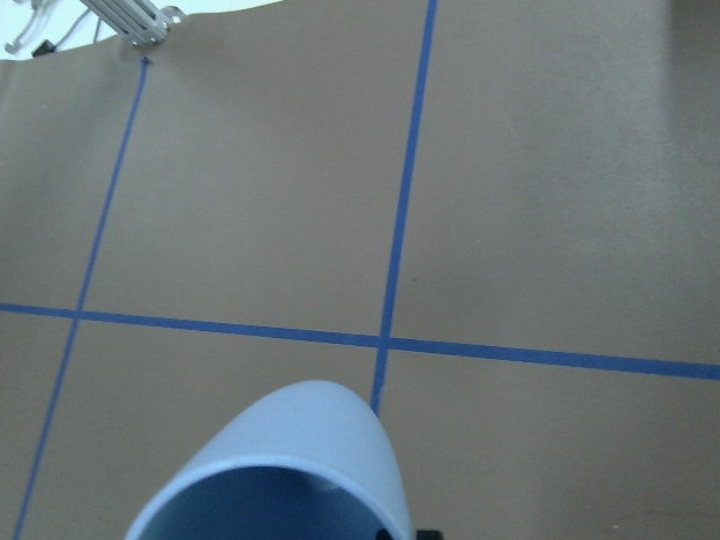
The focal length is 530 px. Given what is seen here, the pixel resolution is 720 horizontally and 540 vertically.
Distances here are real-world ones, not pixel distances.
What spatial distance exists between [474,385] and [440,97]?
0.892ft

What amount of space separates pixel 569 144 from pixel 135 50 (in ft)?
1.982

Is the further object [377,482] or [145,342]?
[145,342]

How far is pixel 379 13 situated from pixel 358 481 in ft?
1.806

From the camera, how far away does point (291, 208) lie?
0.542m

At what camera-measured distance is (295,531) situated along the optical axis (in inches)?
7.16

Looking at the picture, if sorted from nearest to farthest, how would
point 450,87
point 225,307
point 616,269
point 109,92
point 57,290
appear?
point 616,269
point 450,87
point 225,307
point 57,290
point 109,92

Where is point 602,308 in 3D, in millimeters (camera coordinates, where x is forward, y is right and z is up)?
(393, 180, -29)

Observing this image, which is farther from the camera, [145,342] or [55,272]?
[55,272]

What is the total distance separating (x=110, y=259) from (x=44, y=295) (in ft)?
0.371

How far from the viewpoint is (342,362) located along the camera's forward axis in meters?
0.468

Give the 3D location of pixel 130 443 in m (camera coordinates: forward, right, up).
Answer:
(0.539, -0.232, -0.176)

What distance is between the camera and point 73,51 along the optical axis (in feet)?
2.655

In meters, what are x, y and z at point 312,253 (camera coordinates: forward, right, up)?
(0.515, -0.046, 0.016)

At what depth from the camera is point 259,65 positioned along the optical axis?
62.7 cm

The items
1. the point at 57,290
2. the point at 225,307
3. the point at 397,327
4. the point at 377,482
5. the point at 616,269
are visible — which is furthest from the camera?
the point at 57,290

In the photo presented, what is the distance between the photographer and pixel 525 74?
0.477 m

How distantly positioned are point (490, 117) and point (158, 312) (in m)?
0.395

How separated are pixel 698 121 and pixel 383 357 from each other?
0.307 metres

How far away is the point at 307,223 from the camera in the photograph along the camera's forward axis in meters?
0.528

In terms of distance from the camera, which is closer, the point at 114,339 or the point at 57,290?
the point at 114,339

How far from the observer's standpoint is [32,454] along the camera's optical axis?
1.944 ft

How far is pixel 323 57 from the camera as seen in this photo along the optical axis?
23.10 inches
